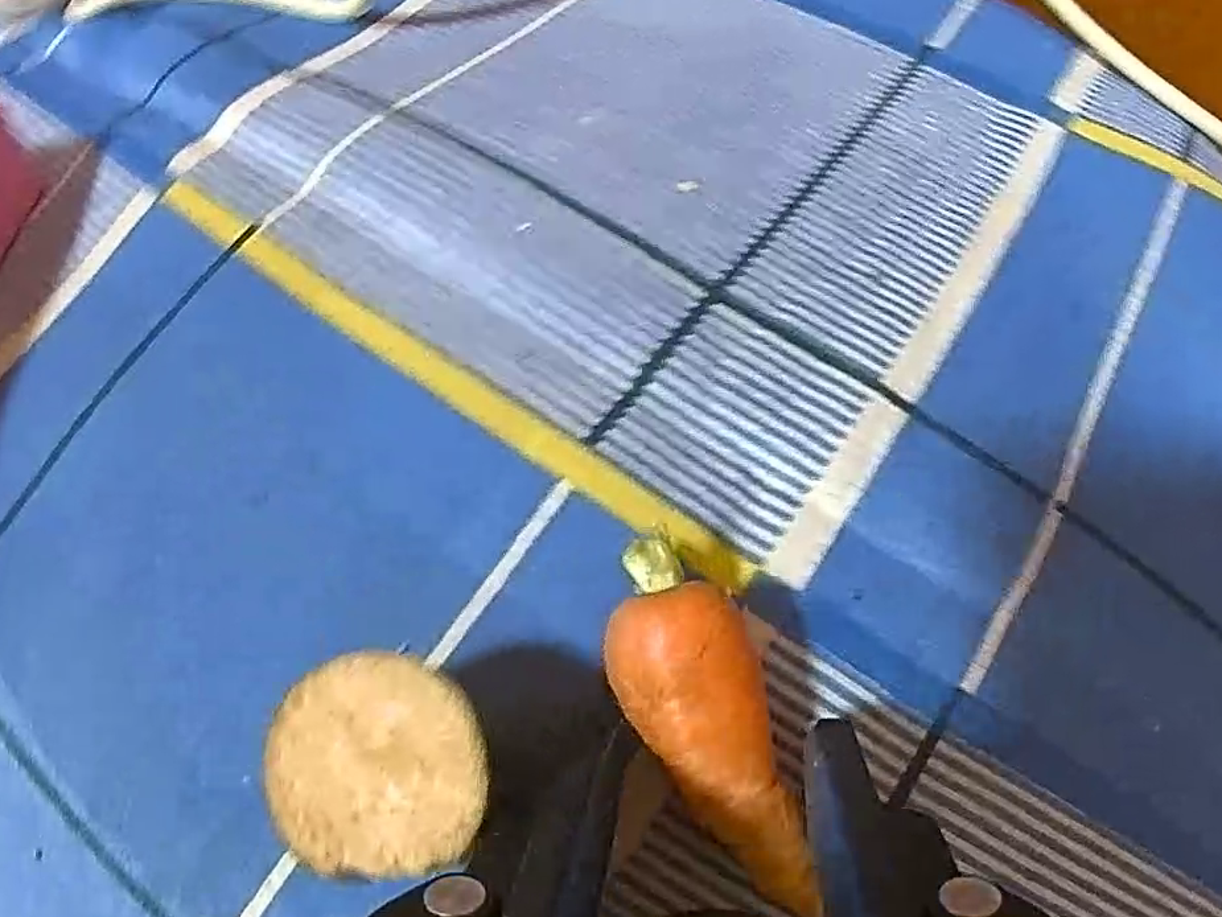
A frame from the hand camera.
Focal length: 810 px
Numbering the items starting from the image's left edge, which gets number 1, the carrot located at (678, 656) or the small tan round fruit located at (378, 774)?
the small tan round fruit
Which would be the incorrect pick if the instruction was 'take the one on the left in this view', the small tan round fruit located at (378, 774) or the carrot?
the carrot
